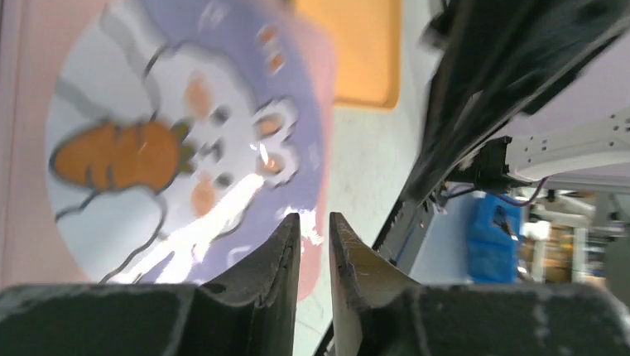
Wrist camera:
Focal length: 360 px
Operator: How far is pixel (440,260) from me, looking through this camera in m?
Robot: 0.728
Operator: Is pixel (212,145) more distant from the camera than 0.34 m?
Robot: no
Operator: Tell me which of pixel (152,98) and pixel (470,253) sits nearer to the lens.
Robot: pixel (152,98)
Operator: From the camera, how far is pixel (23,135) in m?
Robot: 0.109
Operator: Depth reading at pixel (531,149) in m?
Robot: 0.520
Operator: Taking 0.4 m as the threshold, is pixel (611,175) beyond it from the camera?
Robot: yes
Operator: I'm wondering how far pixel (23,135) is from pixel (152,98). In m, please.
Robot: 0.046
